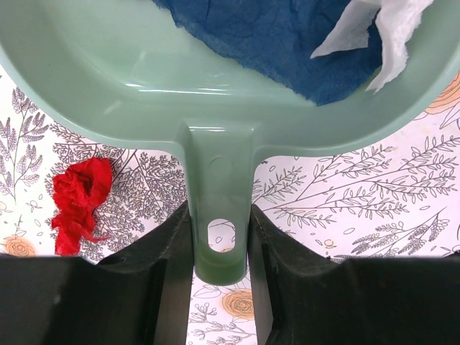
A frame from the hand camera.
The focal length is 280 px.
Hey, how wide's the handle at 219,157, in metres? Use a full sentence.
Side to side, the width of the handle at 219,157 is about 0.025 metres.
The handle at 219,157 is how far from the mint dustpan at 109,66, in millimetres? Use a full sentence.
The straight-line distance between the mint dustpan at 109,66 and the handle at 219,157 is 61 millimetres.
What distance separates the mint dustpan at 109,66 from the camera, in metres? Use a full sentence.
From where the picture was taken, the mint dustpan at 109,66 is about 0.117 metres away.
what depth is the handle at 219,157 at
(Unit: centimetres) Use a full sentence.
The handle at 219,157 lies at roughly 10.9 centimetres from the camera.
